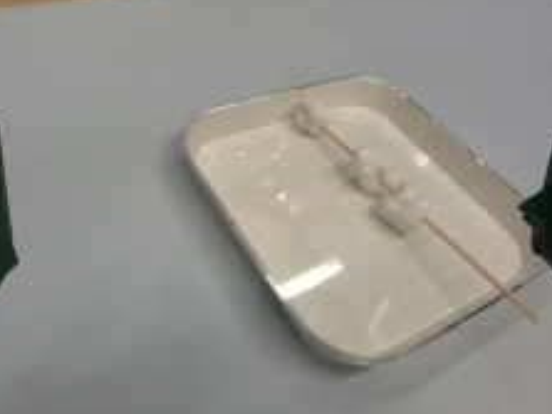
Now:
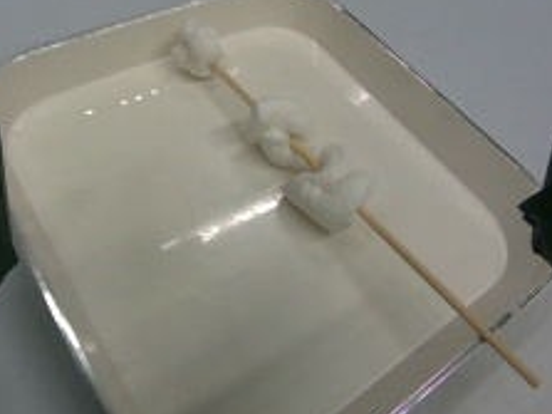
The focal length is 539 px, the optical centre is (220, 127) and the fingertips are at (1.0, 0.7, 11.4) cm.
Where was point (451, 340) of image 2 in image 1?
[483, 299]
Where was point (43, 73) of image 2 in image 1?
[219, 123]
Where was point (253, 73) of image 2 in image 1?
[348, 134]
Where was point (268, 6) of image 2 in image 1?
[356, 91]
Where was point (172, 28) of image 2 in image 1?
[295, 101]
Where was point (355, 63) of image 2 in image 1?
[416, 134]
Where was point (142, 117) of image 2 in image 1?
[276, 158]
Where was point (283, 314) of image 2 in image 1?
[378, 280]
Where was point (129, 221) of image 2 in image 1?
[277, 220]
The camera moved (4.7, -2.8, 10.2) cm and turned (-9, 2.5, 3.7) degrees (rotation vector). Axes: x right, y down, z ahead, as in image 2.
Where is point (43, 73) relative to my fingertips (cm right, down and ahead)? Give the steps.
In image 1: (219, 123)
Lens distortion: small
Corrected for the turn = (219, 123) rotated by (9, -2.5, -3.7) degrees = (192, 38)
Disparity in x = 192 - 43 = 149 px
Pixels from centre = 192 - 220 = -28 px
Depth = (focal length * move right - pixels from centre * move ahead) / disparity = (539 * 4.7 - (-28) * 10.2) / 149 = (2533.3 - (-285.6)) / 149 = 2818.9 / 149 = 18.9 cm
Right of the camera = (x - centre x) * depth / focal length = (43 - 220) * 18.9 / 539 = -6.2 cm
Down from the camera = (y - centre y) * depth / focal length = (73 - 127) * 18.9 / 539 = -1.9 cm
Offset = (right, down, depth) - fingertips = (-6.2, -1.9, 18.9) - (1.0, 0.7, 11.4) = (-7.2, -2.6, 7.5) cm
Would the fingertips close on that exact spot? no
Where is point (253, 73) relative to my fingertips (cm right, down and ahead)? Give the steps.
In image 1: (348, 134)
Lens distortion: small
Corrected for the turn = (348, 134) rotated by (9, -2.5, -3.7) degrees = (322, 42)
Disparity in x = 322 - 253 = 69 px
Pixels from centre = 322 - 220 = 102 px
Depth = (focal length * move right - pixels from centre * move ahead) / disparity = (539 * 4.7 - 102 * 10.2) / 69 = (2533.3 - 1040.4) / 69 = 1492.9 / 69 = 21.6 cm
Right of the camera = (x - centre x) * depth / focal length = (253 - 220) * 21.6 / 539 = 1.3 cm
Down from the camera = (y - centre y) * depth / focal length = (73 - 127) * 21.6 / 539 = -2.2 cm
Offset = (right, down, depth) - fingertips = (1.3, -2.2, 21.6) - (1.0, 0.7, 11.4) = (0.3, -2.9, 10.2) cm
Would the fingertips close on that exact spot? no
